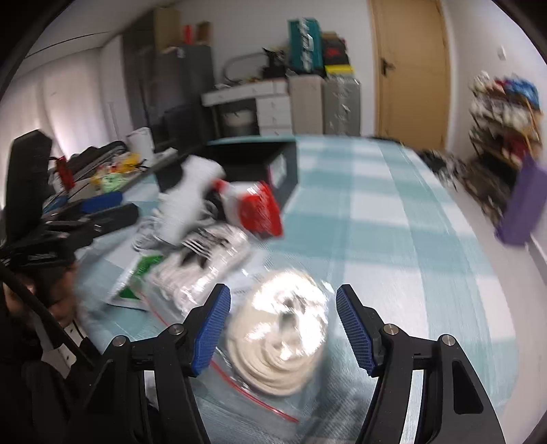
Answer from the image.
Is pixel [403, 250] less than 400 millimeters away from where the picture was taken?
Yep

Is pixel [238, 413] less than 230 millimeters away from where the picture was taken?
Yep

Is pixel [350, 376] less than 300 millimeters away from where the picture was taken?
Yep

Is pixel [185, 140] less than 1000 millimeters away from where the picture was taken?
Nope

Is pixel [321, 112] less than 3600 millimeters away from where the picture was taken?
Yep

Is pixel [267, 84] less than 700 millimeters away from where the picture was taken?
Nope

